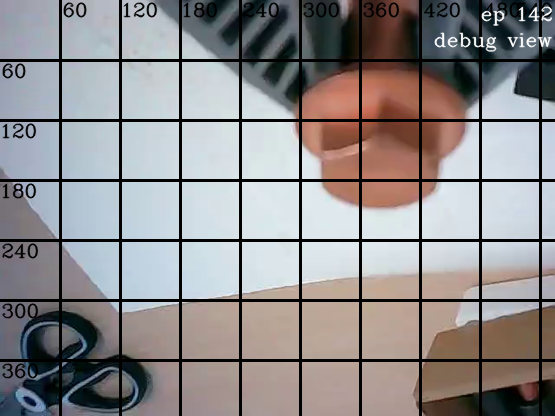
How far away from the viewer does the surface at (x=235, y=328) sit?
approximately 9.4 inches
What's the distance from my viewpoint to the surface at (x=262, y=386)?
approximately 9.8 inches
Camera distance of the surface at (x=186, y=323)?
approximately 9.4 inches
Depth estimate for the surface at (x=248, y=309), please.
approximately 9.3 inches
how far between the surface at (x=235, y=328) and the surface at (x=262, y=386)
approximately 1.7 inches
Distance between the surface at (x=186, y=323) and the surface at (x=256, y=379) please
approximately 2.2 inches
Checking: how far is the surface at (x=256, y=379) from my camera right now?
approximately 9.7 inches
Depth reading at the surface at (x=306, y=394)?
approximately 9.9 inches
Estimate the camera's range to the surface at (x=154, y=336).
approximately 9.4 inches
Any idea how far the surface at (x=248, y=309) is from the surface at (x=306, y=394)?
approximately 2.8 inches
